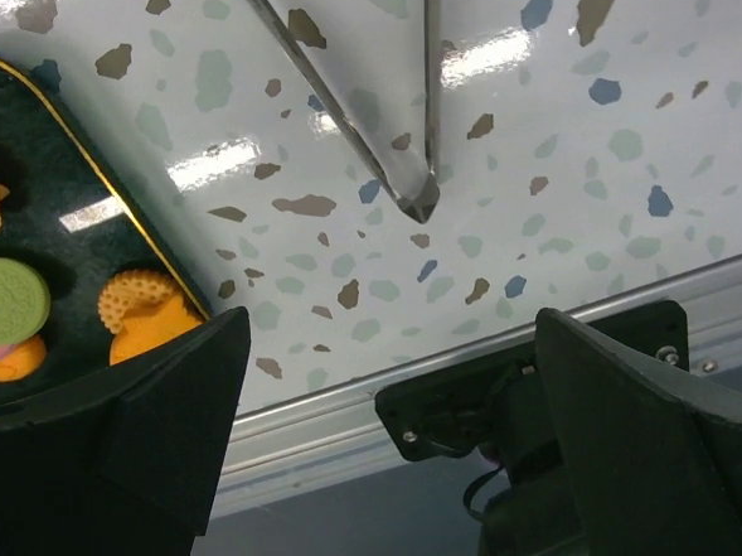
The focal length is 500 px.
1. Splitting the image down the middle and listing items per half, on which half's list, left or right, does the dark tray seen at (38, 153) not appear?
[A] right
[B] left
A
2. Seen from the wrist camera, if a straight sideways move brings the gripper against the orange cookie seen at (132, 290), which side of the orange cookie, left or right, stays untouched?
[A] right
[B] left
B
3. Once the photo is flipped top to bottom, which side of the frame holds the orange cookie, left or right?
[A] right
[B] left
B
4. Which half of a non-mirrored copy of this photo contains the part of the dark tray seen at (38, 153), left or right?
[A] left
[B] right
A
